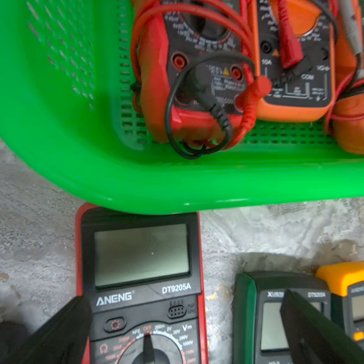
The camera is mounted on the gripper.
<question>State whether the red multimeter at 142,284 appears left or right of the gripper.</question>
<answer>Hmm, left.</answer>
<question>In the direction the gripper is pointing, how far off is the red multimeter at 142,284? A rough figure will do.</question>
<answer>That'd be 3cm.</answer>
